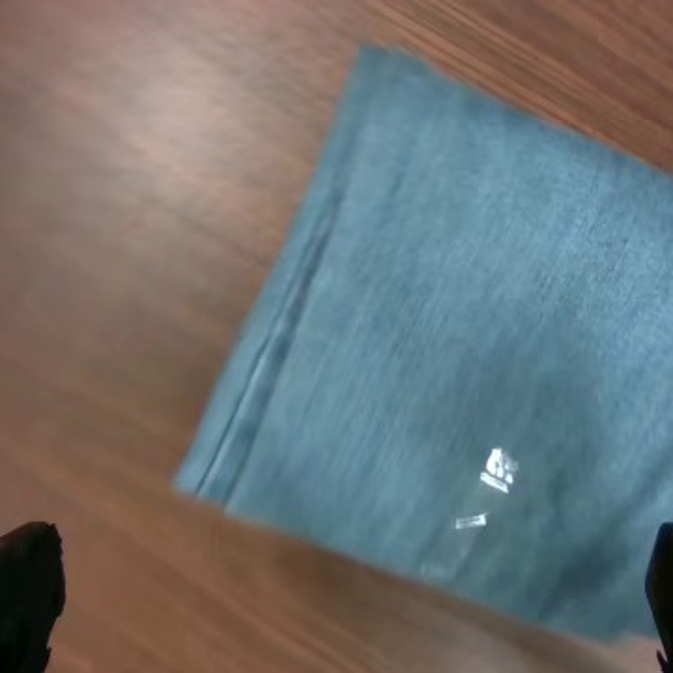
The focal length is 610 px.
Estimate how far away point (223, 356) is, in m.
0.25
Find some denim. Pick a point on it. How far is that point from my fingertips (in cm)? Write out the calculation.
Where the fingertips would meet: at (355, 552), depth ~ 9.5 cm
Denim: at (559, 361), depth ~ 21.8 cm
Forward = object depth - fingertip depth = 21.8 - 9.5 = 12.3 cm
Right of the fingertips ~ 7.2 cm
Down from the fingertips ~ -2.5 cm
Straight-line distance = sqrt(forward**2 + right**2 + down**2) = sqrt(12.3**2 + 7.2**2 + (-2.5)**2) = 14.5 cm
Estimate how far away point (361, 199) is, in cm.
20.6
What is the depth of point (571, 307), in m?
0.22
